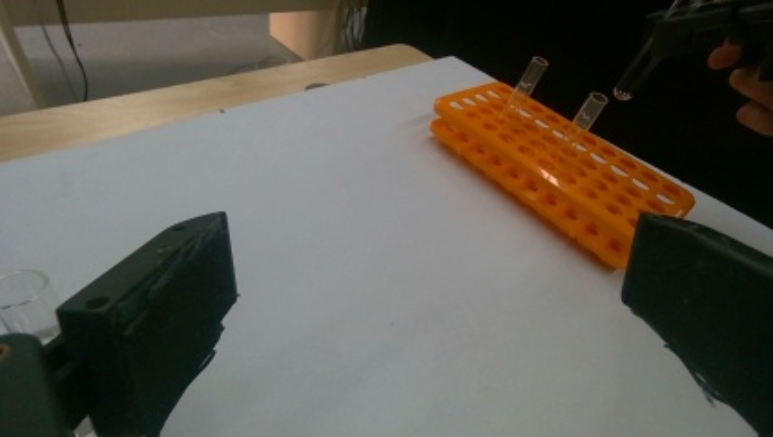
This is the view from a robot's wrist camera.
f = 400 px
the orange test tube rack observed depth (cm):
34
